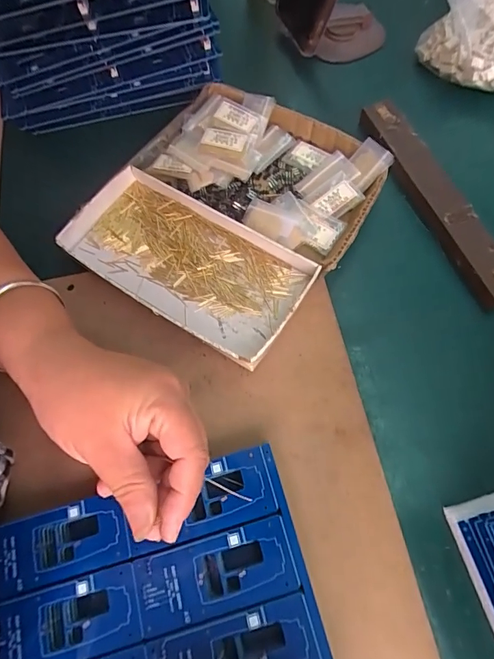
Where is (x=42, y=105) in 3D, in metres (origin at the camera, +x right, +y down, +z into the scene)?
(-0.187, -0.206, 0.378)

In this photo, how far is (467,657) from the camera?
0.770 feet

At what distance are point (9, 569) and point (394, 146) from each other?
41.2 cm

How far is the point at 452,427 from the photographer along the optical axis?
0.917 feet

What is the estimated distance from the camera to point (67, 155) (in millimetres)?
472

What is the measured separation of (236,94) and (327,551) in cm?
36.5

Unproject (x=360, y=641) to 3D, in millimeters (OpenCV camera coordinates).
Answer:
(66, 180, 242)

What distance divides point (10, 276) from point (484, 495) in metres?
0.326

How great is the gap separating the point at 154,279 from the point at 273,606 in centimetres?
23.1

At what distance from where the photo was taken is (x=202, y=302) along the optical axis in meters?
0.314

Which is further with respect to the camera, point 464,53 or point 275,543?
point 464,53

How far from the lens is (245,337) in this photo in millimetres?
303

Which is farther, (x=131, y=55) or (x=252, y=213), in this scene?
(x=131, y=55)

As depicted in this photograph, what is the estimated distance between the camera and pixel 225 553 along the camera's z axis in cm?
25.1

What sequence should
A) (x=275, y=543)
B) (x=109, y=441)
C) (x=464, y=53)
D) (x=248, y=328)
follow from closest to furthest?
(x=109, y=441) < (x=275, y=543) < (x=248, y=328) < (x=464, y=53)

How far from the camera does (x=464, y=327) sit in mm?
312

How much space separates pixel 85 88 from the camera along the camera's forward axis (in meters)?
0.378

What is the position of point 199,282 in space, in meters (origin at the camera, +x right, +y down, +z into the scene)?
(-0.037, -0.036, 0.321)

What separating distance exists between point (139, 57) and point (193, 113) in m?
0.068

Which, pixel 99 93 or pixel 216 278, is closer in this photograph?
pixel 216 278

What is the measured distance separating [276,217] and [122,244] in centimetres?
12.8

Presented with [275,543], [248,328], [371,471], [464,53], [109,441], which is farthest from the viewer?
[464,53]

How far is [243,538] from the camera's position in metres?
0.245
